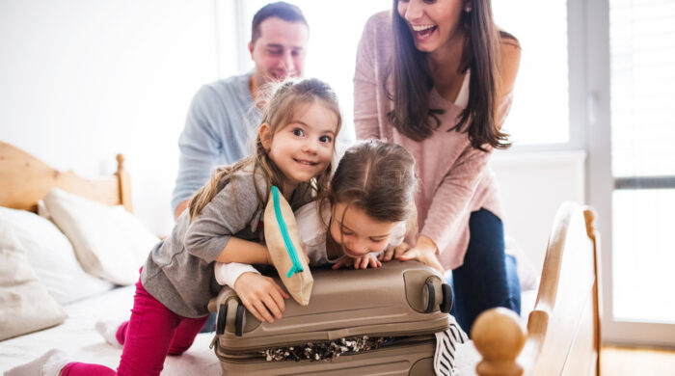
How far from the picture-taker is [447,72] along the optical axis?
1.42 meters

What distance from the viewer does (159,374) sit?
1.10m

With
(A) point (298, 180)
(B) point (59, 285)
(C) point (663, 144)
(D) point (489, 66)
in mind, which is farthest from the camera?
(C) point (663, 144)

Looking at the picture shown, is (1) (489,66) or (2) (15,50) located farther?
(2) (15,50)

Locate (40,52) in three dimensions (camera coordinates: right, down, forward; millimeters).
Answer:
(-1179, -537, 2057)

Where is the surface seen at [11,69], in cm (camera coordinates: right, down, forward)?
(-121, -44, 193)

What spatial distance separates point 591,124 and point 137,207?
7.84 feet

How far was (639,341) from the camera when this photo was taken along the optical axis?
104 inches

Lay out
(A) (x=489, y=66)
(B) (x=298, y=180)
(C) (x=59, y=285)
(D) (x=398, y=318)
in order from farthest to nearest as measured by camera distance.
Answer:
(C) (x=59, y=285) > (A) (x=489, y=66) > (B) (x=298, y=180) > (D) (x=398, y=318)

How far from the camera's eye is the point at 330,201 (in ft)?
3.36

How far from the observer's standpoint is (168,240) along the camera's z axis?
44.1 inches

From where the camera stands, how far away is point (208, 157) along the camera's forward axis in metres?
1.78

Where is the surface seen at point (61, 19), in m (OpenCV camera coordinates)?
(-1.15, -0.70, 2.17)

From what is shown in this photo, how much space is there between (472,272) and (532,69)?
5.92 feet

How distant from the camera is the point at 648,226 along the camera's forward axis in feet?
8.70

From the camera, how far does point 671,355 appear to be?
2.51 m

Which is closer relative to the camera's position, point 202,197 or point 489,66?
point 202,197

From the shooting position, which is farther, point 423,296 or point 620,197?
point 620,197

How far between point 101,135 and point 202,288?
1593mm

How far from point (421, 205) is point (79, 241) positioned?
123cm

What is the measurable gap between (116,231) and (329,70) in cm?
183

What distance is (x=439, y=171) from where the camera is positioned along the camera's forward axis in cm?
143

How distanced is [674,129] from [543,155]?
62 cm
